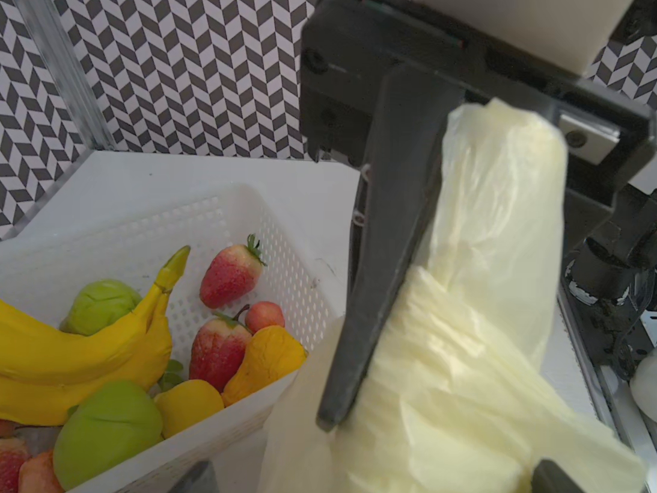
[request] To stop the green fruit seen at (113, 427) from being pushed sideways into the strawberry seen at (237, 266), which side of the green fruit seen at (113, 427) should a stopper go on, right or left, as the camera sees it?
A: right
B: left
[reply] A
[request] If the camera panned right, would the green fruit seen at (113, 427)'s distance from the centre of the view grow?
A: no
B: yes
[reply] B
[request] Seen from the wrist camera, if the strawberry seen at (237, 266) were carried over to a box held by the gripper, which way would the strawberry seen at (237, 266) move, right or left?
A: right
B: left
[reply] A
